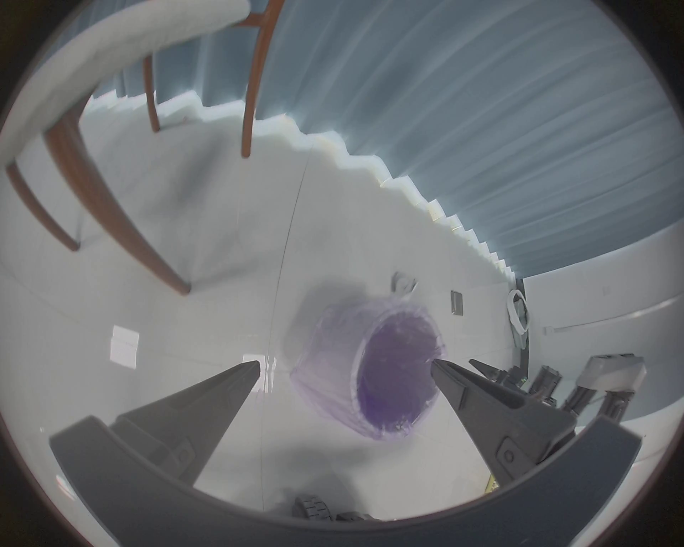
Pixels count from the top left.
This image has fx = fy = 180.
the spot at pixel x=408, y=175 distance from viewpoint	78 cm.
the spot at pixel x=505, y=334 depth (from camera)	115 cm.
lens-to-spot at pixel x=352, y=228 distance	59 cm.
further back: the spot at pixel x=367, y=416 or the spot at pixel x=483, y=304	The spot at pixel x=483, y=304.
